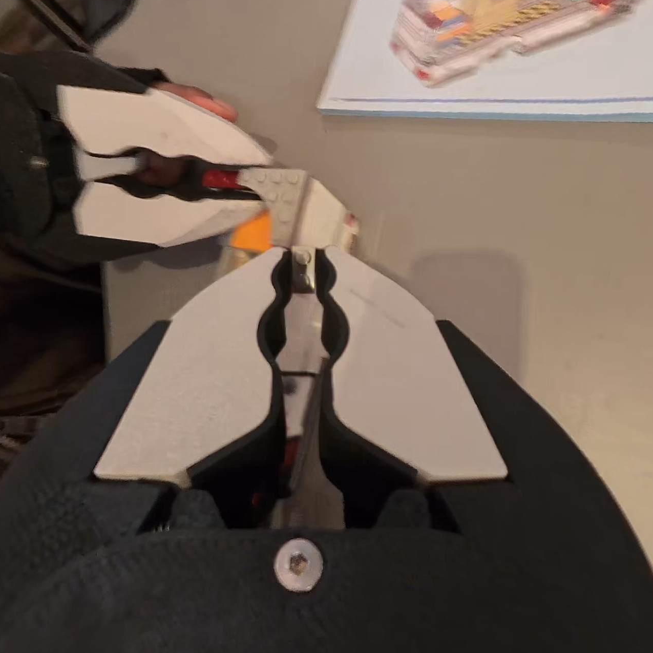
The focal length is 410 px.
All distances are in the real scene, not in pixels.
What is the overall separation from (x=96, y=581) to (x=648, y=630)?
0.212 ft

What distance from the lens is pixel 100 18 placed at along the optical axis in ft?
1.11

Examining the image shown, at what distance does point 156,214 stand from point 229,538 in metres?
0.16

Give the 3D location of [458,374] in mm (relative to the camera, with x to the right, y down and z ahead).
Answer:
(26, 9, 84)

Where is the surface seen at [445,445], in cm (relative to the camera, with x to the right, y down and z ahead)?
(1.9, 1.9, 7.2)

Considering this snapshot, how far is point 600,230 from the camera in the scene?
6.70 inches

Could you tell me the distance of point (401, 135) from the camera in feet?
0.69

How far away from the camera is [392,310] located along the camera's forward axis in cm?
10.0

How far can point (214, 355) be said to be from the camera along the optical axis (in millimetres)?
86

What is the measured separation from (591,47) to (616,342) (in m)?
0.13

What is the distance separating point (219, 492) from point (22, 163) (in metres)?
0.19

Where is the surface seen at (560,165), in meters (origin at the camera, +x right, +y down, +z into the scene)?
(0.102, -0.072, 0.178)

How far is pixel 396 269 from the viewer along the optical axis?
0.669ft

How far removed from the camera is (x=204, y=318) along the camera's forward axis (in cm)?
9.5

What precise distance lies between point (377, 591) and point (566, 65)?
0.714 feet

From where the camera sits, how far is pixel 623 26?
0.17 meters

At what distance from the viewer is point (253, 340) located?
0.295ft
